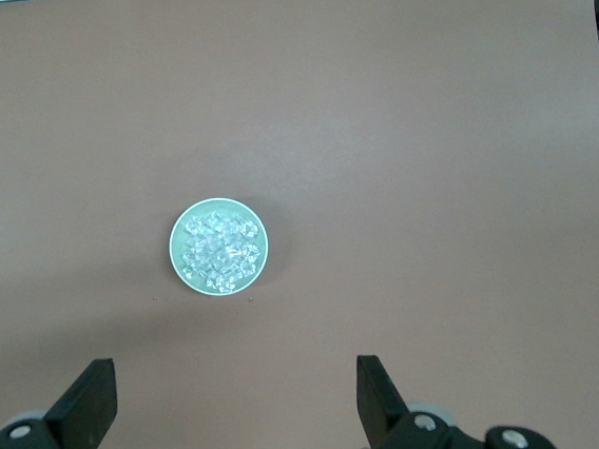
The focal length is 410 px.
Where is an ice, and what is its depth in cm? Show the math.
Location: (219, 248)
Endpoints: (219, 292), (224, 214)
Apparent span = √((224 - 219)² + (292 - 214)²) = 78 px
True span ≈ 11.0 cm
Depth = focal length × true span / apparent span = 410 × 11.0 / 78 = 57.8 cm
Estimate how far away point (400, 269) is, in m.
0.634
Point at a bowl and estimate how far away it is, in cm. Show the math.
Location: (178, 248)
Endpoints: (169, 246), (268, 246)
Apparent span = 268 - 169 = 99 px
True span ≈ 13.6 cm
Depth = focal length × true span / apparent span = 410 × 13.6 / 99 = 56.3 cm
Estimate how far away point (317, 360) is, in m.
0.627
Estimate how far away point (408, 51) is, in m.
0.626
